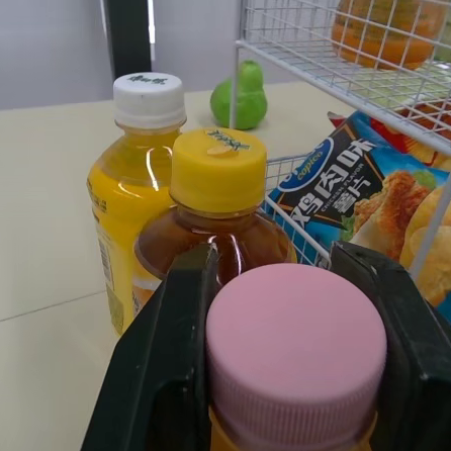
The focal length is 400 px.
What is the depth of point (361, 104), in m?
0.179
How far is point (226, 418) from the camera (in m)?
0.065
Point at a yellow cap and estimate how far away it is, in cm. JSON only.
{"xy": [217, 163], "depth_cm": 11.2}
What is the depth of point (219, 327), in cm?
6.7
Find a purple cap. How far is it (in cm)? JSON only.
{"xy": [296, 337], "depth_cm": 6.5}
